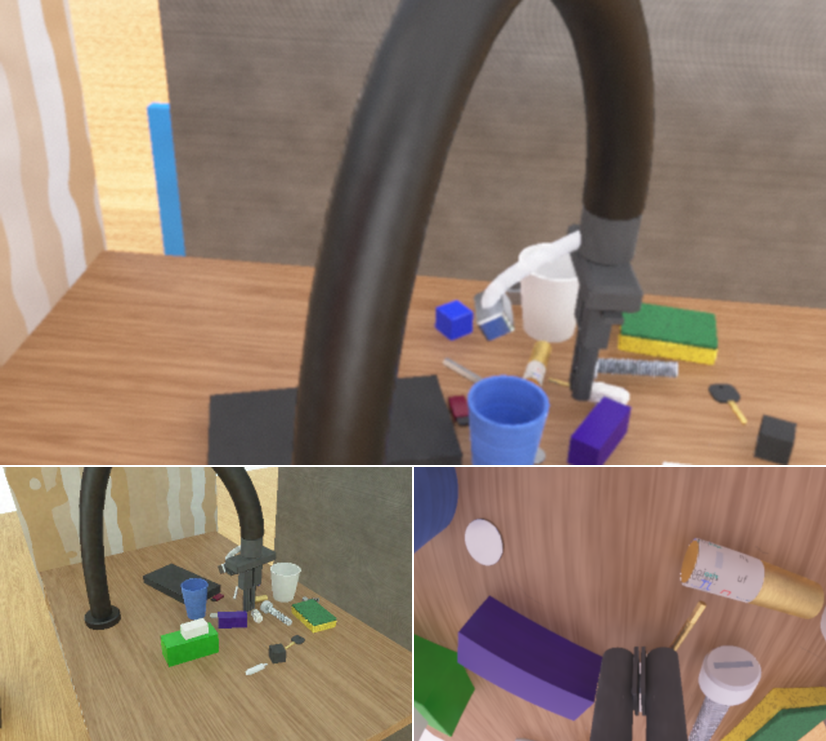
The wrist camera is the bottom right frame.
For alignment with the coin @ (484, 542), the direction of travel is left.
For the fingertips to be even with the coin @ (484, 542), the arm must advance 1.8 centimeters.
